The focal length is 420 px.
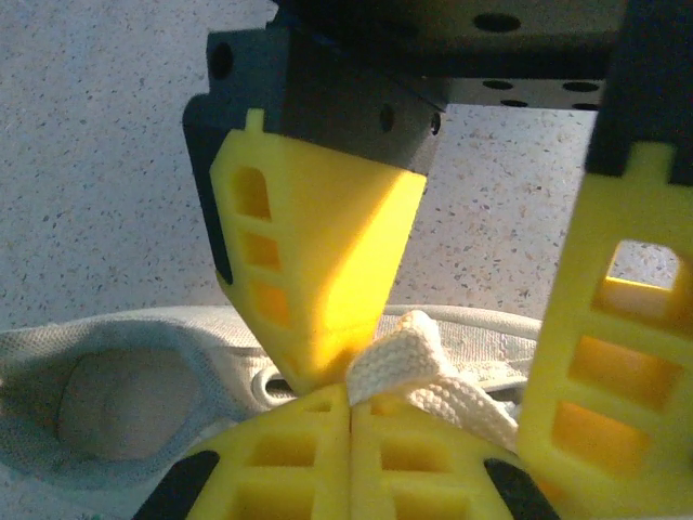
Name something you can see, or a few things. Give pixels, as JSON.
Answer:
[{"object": "lace", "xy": [417, 363]}]

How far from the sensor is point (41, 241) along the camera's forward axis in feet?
0.811

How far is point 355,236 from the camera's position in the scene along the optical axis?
0.090 m

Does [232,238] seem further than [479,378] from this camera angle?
No

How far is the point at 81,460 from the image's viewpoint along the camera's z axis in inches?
4.86

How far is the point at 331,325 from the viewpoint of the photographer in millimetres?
89

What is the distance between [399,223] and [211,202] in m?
0.046

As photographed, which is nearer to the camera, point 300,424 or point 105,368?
point 300,424

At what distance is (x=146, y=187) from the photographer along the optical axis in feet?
0.813

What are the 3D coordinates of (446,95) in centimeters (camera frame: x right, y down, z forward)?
(2.5, -4.0, 10.4)

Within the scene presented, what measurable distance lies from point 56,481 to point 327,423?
96 millimetres

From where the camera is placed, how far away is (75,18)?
324 millimetres

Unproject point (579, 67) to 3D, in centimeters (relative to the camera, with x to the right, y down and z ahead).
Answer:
(4.0, -3.3, 7.2)

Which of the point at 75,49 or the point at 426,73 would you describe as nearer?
the point at 426,73

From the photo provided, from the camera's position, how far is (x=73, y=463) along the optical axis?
4.81 inches

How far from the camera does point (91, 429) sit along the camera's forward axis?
0.554 feet

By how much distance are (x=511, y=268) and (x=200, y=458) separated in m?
0.164

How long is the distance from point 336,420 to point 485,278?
0.136 meters
